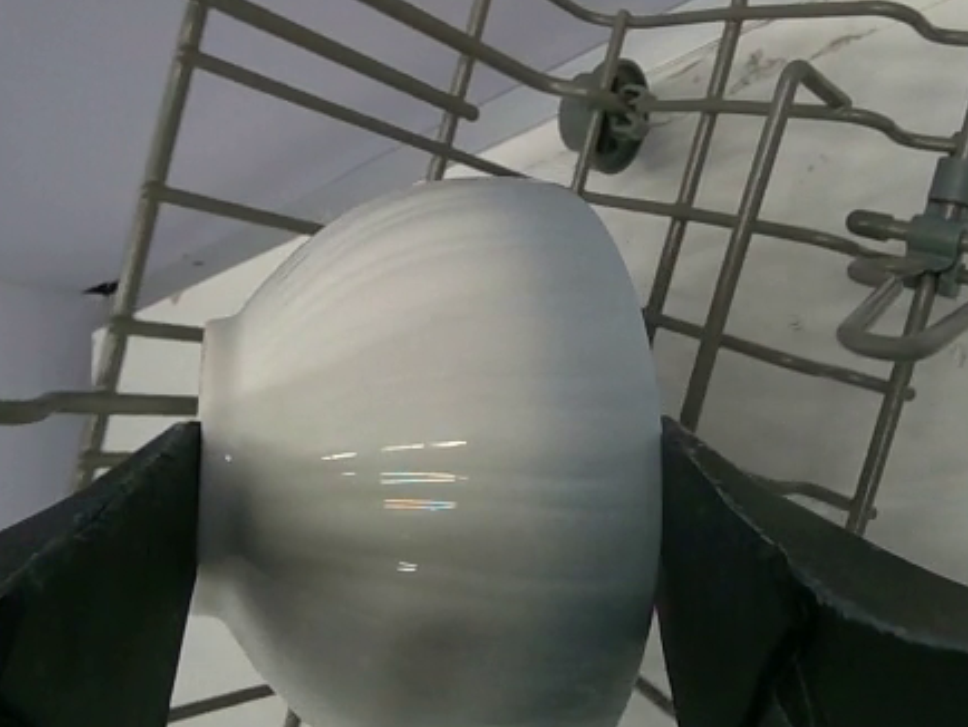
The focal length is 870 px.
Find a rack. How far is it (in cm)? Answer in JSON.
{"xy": [603, 110], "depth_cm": 25.8}
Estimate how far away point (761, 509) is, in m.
0.10
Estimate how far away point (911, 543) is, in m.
0.22
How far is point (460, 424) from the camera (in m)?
0.12
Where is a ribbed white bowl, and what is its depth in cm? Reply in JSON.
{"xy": [429, 402], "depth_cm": 11.9}
